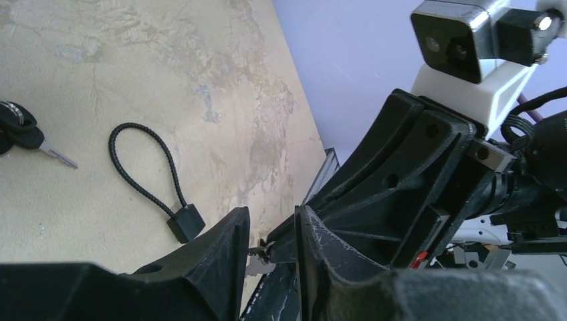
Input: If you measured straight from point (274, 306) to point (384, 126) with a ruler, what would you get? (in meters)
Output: 0.381 m
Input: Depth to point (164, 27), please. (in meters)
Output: 0.352 m
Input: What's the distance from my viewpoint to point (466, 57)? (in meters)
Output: 0.143 m
